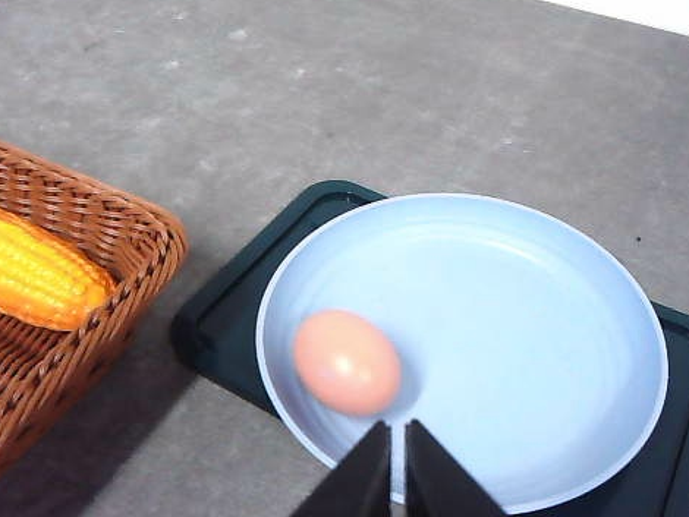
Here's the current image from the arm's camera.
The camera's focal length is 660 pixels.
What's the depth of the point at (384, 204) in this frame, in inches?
15.1 in
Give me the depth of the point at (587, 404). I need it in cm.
31.2 cm
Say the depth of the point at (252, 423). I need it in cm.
32.3 cm
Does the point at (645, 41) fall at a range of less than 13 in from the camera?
no
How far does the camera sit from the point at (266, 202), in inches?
17.1 in
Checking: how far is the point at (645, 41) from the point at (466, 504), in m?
0.599 m
